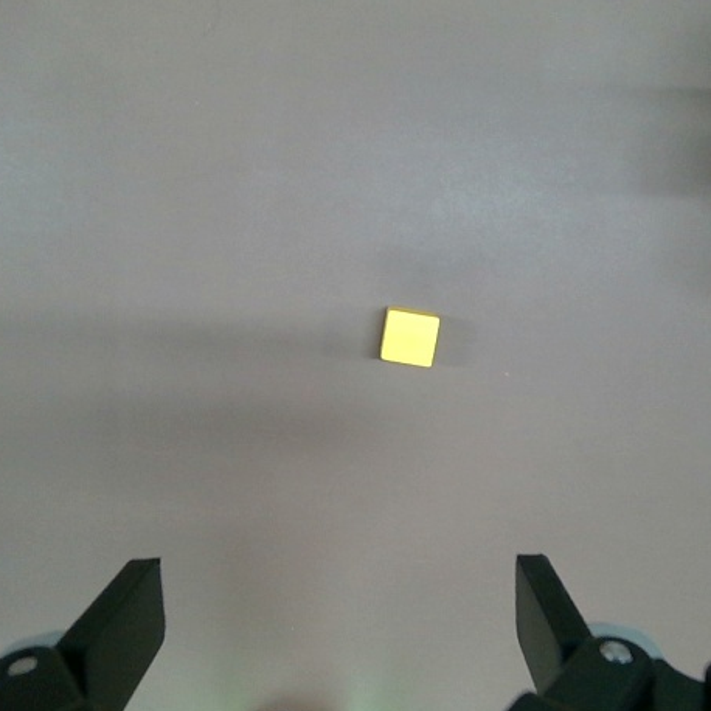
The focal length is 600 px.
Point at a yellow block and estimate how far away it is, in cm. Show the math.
Pixel: (409, 339)
Opposite edges: (380, 332), (438, 342)
Size in the image = √((438 - 380)² + (342 - 332)²) = 59 px
Real size ≈ 5.7 cm
Distance = focal length · real size / size in the image = 600 · 5.7 / 59 = 58.0 cm
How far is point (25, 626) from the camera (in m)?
0.688
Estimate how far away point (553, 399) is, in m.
0.634
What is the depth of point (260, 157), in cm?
59.7
